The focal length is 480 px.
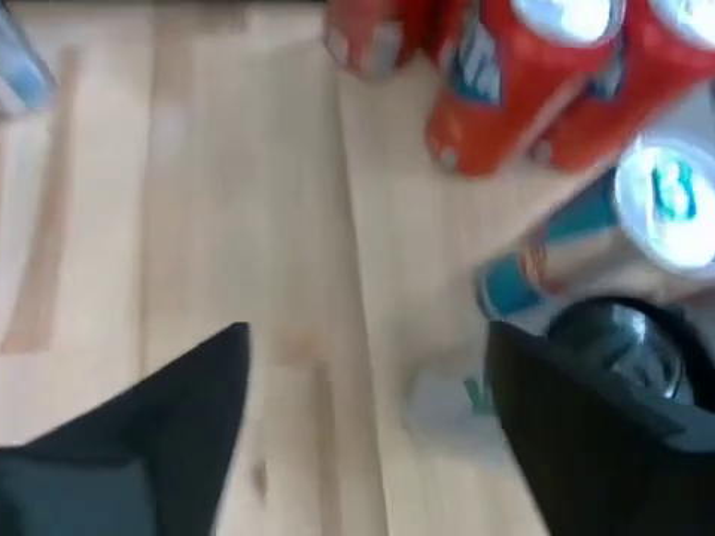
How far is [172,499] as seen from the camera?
0.065 metres

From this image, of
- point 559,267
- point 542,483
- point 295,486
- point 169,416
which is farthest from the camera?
point 295,486

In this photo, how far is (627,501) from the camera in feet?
0.218

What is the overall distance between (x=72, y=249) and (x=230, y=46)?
0.656 feet

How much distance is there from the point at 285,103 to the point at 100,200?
15.5 cm

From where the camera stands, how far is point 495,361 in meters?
0.104

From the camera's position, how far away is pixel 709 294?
21.9cm

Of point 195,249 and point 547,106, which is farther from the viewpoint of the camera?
point 195,249

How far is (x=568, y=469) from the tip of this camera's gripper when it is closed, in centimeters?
4.5

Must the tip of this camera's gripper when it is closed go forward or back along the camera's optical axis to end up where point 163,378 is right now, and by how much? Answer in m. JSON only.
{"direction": "back", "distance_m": 0.035}

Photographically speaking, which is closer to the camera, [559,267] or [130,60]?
[559,267]

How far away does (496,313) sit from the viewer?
277 mm

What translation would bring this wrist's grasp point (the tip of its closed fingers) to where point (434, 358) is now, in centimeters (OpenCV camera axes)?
(4.0, 3.5, 17.7)

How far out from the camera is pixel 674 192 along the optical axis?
0.181m

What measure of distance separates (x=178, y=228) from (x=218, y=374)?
27.5 centimetres

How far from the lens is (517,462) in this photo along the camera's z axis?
9.8cm

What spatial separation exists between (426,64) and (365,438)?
258 millimetres

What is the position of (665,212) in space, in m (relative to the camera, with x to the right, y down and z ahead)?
(0.110, -0.020, 0.178)

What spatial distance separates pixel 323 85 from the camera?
1.257ft

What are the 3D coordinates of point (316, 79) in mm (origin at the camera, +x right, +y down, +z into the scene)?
(-33, -151, 384)

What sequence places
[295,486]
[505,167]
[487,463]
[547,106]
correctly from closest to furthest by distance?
1. [547,106]
2. [487,463]
3. [295,486]
4. [505,167]

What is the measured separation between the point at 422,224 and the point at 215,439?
24.6 centimetres

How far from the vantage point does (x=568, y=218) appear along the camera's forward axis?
0.199 meters

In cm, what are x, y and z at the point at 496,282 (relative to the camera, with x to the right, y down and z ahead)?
(7.5, 0.8, 26.5)

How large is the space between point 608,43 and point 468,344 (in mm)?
169

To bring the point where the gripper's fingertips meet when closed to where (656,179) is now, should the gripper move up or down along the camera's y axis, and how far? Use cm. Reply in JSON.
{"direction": "up", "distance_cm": 5.0}

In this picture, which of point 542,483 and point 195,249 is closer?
point 542,483
